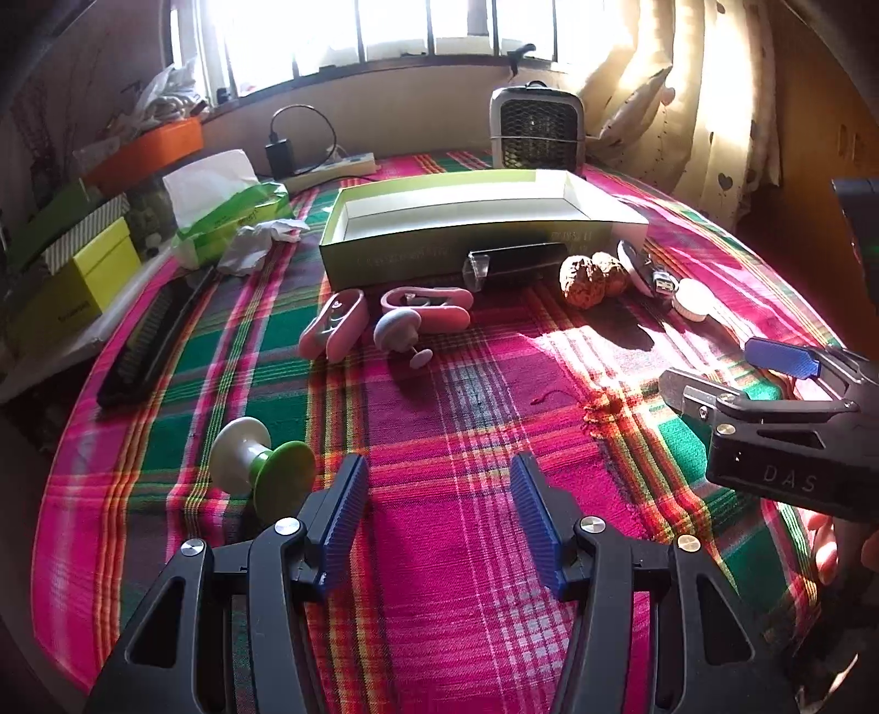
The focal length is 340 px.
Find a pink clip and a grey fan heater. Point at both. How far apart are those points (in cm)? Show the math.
Pink clip: at (340, 323), depth ≈ 16.9 cm
Grey fan heater: at (535, 120), depth ≈ 30.7 cm
Gap across the image ≈ 32.2 cm
Depth gap = 30.7 - 16.9 = 13.8 cm
Straight-line distance = √(gap across the image² + depth gap²) = √(32.2² + 13.8²) = 35.0 cm
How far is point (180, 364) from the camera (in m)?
0.188
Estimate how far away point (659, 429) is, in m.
0.131
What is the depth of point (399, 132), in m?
0.560
